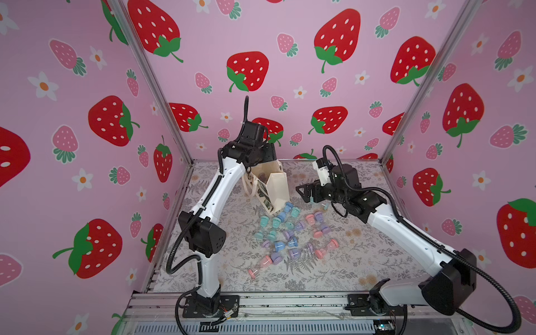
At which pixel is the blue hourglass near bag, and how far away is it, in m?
(289, 206), 1.010 m
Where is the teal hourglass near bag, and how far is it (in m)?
(275, 223), 0.938 m
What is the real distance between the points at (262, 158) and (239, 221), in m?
0.405
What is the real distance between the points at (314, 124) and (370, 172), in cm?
44.0
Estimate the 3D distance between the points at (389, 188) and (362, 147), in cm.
28.0
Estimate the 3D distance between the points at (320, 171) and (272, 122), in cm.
50.3
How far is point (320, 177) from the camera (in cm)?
69.0
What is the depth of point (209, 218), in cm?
49.1
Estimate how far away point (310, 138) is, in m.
1.158
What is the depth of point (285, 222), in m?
0.961
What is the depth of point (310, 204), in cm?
104.0
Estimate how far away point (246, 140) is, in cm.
62.3
